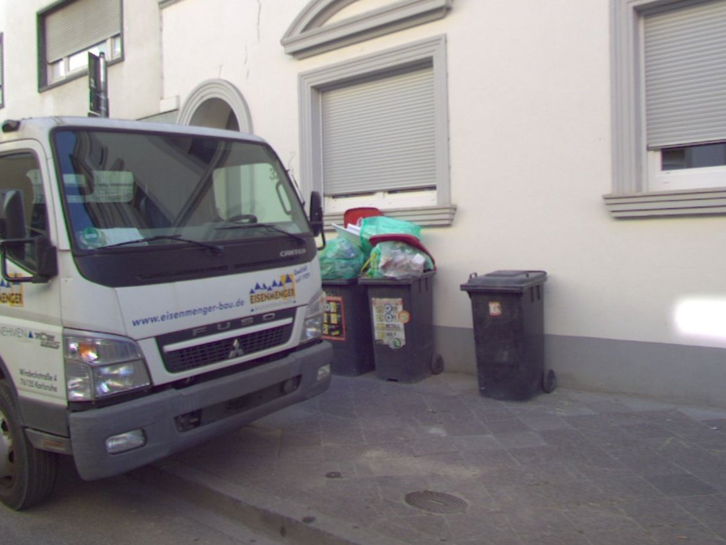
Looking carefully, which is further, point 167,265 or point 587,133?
point 587,133

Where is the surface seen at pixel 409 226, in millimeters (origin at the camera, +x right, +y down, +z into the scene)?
(472, -461, 6695)

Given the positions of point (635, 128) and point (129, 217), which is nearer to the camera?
point (129, 217)

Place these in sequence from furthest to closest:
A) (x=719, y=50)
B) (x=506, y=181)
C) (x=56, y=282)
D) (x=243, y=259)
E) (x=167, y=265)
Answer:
1. (x=506, y=181)
2. (x=719, y=50)
3. (x=243, y=259)
4. (x=167, y=265)
5. (x=56, y=282)

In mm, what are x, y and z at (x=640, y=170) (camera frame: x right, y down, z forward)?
(2287, -819, 5420)

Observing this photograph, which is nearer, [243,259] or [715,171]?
[243,259]

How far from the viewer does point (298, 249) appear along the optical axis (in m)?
4.38

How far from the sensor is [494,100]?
20.3 feet

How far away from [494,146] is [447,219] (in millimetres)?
840

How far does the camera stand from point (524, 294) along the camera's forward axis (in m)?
5.40

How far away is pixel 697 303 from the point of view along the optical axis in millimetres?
5140

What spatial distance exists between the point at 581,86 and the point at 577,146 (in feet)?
1.64

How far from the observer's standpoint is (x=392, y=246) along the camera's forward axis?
246 inches

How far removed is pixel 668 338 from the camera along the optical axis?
5303mm

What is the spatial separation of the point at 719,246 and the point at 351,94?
168 inches

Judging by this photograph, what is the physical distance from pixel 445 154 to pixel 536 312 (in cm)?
195

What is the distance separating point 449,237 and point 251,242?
301 centimetres

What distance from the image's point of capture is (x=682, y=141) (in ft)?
17.9

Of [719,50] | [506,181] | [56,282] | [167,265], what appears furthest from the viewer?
[506,181]

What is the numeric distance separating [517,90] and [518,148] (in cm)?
53

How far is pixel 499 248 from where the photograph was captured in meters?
6.25

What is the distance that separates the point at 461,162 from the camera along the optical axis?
255 inches

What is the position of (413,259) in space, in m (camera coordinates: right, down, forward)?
(0.47, -0.12, 6.10)
